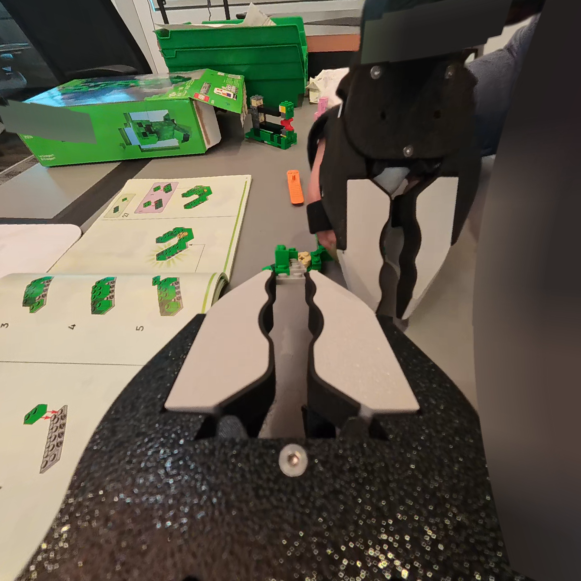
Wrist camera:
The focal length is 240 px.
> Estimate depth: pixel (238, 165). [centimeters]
37.7 cm
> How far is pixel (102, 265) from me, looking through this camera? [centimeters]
23.9 cm
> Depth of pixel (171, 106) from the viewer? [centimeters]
35.3 cm
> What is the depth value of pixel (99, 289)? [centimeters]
18.8 cm
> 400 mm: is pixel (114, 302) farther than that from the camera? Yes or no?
no
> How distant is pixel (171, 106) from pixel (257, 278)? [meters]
0.384 m
